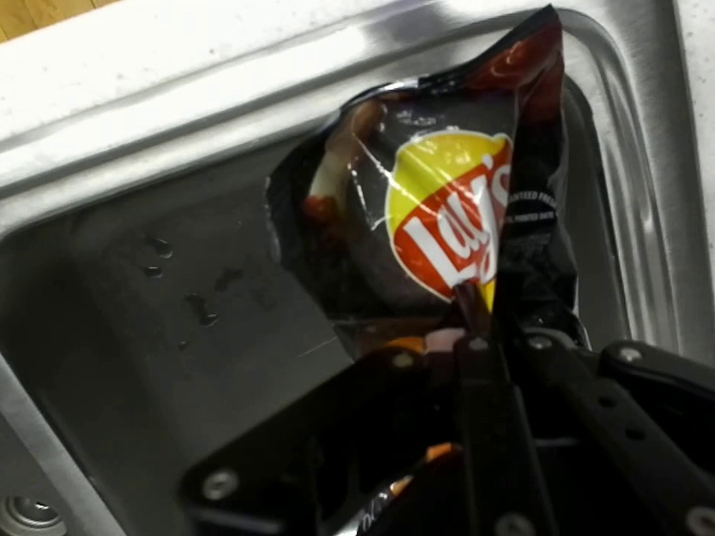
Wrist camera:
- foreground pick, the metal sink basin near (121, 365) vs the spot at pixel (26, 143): the spot at pixel (26, 143)
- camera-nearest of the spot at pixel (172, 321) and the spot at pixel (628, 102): the spot at pixel (628, 102)
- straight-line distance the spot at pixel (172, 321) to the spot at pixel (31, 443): 13 cm
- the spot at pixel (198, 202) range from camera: 42 cm
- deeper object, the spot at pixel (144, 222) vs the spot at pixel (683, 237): the spot at pixel (144, 222)
